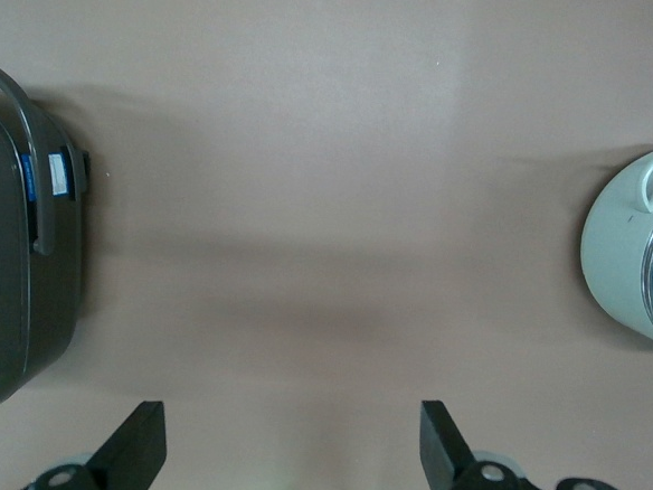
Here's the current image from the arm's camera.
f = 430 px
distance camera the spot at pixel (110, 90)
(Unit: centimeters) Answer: 53.4 centimeters.
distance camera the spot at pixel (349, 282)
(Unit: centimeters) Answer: 58.8 centimeters.
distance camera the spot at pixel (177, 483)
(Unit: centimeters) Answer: 65.4 centimeters.
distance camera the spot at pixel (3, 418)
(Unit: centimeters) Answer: 63.0 centimeters.
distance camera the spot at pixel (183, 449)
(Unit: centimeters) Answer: 64.1 centimeters.
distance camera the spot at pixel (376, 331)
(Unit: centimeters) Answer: 60.4 centimeters.
